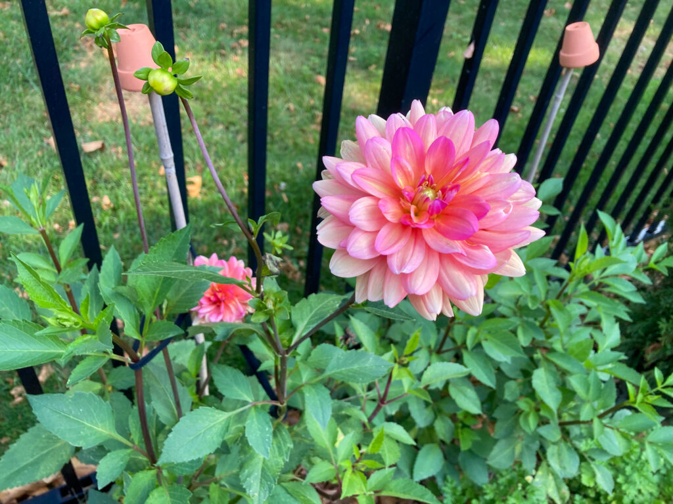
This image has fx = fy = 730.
The camera sees the green leaf located at 184,273 at a depth of 23.0 in.
The pink dahlia flower located at 424,210 is roughly 6.2 in across.
The longest measurement of the terracotta pot topper located at 134,54 is around 2.4 in.
Between the terracotta pot topper located at 134,54 and the green leaf located at 184,273, the distance is 8.4 in.
The range from the camera to the plant stem located at 128,144 is 25.3 in.
